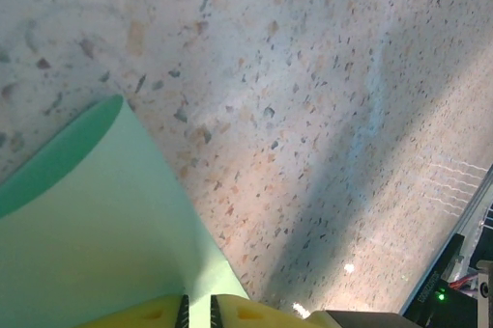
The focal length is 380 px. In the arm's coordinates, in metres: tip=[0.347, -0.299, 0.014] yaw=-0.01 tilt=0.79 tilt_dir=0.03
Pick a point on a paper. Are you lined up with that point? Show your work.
Paper: at (93, 232)
Going straight down, the gripper lands at: (191, 306)
Offset right in the picture ≈ -0.023 m
Offset up in the picture ≈ 0.035 m
Picture right, in the arm's axes = (cos(yaw), sin(yaw)) = (cos(-0.01), sin(-0.01)) = (1.000, -0.010)
Picture up, in the arm's axes = (-sin(yaw), cos(yaw)) = (0.010, 1.000)
Move = offset right · picture right + offset up · picture up = -0.023 · (1.000, -0.010) + 0.035 · (0.010, 1.000) = (-0.023, 0.035) m
New position = tip + move = (0.347, -0.299) + (-0.023, 0.035) = (0.324, -0.264) m
Length of the move = √((-0.023)² + 0.035²) = 0.042 m
Lined up (within 0.02 m)? 0.042 ≥ 0.02, so no
